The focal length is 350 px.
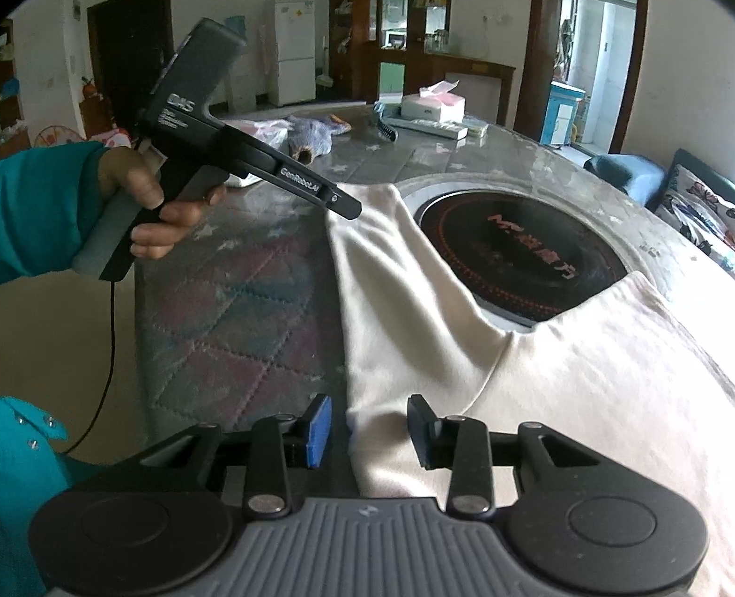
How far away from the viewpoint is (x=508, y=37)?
6.187ft

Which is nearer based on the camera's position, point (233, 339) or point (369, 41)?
point (233, 339)

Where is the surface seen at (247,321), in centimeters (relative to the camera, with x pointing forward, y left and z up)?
(22.5, 8.1, -1.5)

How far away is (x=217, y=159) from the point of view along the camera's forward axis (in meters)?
0.186

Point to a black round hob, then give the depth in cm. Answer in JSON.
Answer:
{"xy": [523, 255], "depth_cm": 29.4}

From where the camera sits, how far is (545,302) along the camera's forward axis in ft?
0.816

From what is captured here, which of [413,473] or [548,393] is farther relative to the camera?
[548,393]

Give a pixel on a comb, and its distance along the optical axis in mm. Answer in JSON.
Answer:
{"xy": [385, 127], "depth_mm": 523}

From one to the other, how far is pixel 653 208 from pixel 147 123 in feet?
6.094

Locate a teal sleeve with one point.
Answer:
(52, 209)

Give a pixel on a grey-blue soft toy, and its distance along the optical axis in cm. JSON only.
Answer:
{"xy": [312, 136], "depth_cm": 42.1}

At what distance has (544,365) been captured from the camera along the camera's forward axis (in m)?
0.183

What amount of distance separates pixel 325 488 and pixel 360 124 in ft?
2.007

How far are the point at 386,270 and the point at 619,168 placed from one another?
134.5 cm

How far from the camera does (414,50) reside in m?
2.394

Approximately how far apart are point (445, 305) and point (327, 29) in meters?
5.143

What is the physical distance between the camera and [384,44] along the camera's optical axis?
11.266 feet

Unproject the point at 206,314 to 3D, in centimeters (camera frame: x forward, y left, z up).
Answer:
(22.9, 11.5, -1.0)

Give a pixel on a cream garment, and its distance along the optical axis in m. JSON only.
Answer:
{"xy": [462, 369], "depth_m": 0.189}

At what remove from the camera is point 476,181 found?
411mm

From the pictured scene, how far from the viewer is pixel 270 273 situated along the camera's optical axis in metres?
0.261

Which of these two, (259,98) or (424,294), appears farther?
(259,98)

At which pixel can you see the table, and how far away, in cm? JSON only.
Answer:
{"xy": [219, 312], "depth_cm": 23.1}
